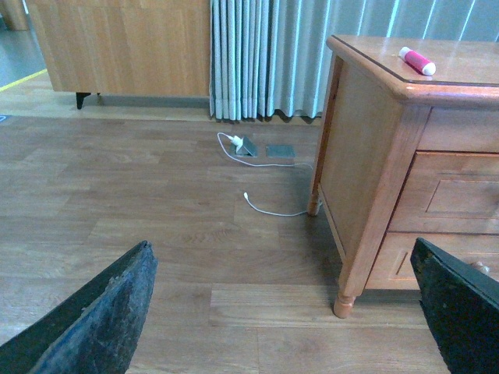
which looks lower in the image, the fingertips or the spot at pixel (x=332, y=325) the spot at pixel (x=332, y=325)
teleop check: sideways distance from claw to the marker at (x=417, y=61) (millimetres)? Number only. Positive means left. -220
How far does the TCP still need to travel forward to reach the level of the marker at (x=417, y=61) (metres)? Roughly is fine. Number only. 0.37
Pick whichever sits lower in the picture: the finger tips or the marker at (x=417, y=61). the finger tips
